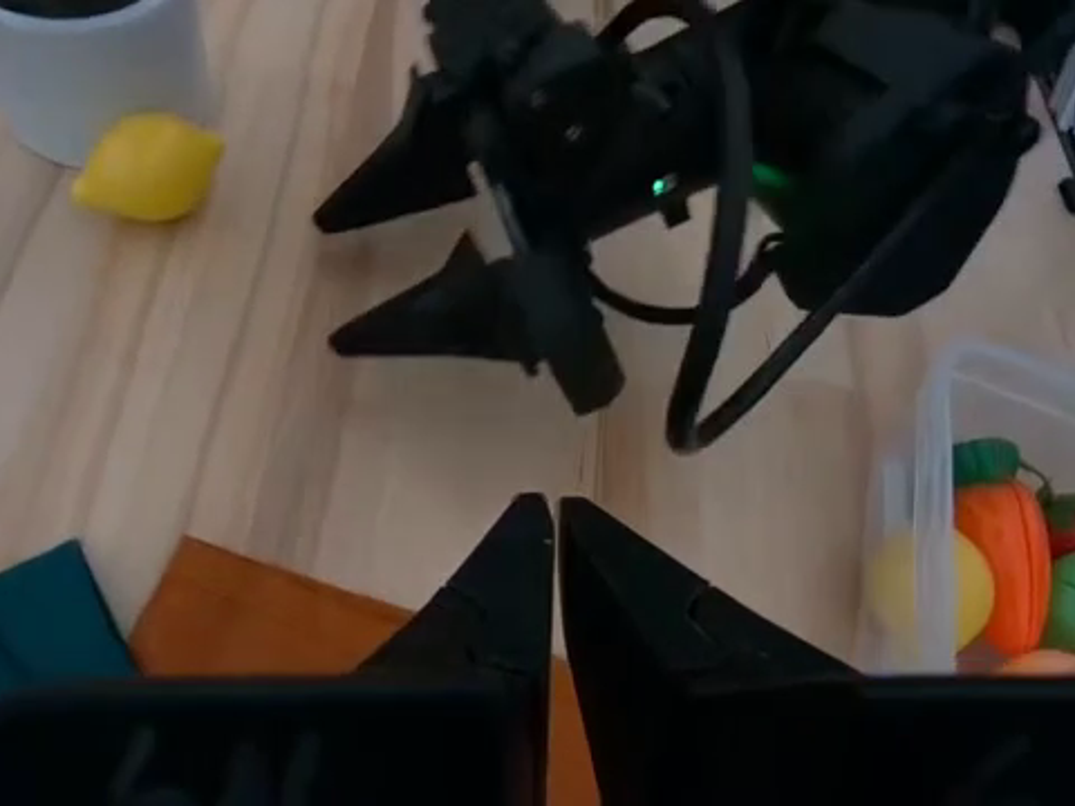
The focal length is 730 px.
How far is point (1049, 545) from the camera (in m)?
0.298
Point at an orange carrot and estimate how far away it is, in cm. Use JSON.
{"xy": [1013, 536], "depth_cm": 29.3}
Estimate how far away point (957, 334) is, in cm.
39.7
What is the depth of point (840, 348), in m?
0.376
